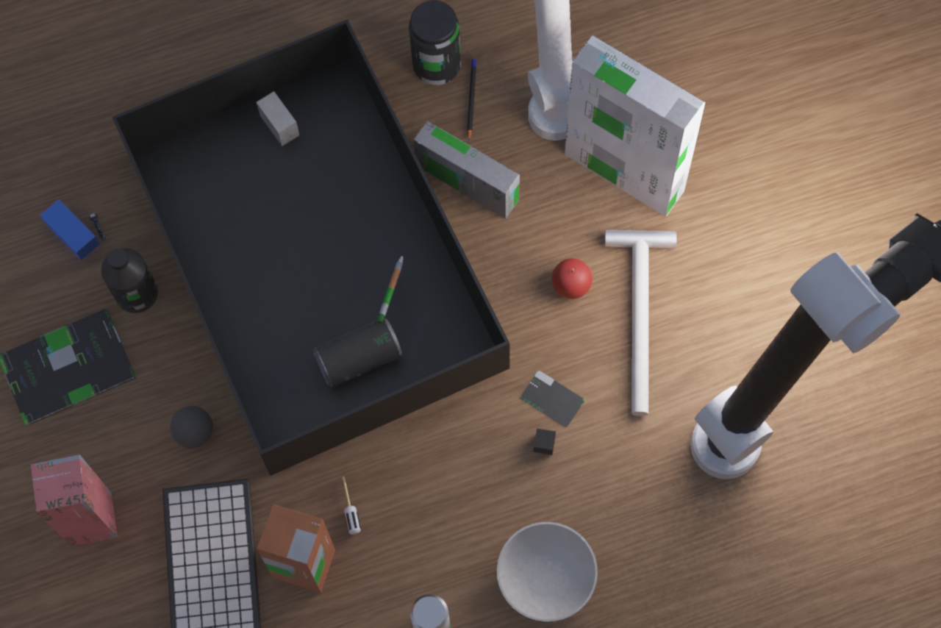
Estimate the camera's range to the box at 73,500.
2.47 meters
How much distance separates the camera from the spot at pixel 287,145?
2.89 meters
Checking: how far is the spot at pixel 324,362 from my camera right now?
2.69 meters
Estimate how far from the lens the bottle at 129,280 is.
2.69 meters
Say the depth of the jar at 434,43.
2.79 meters
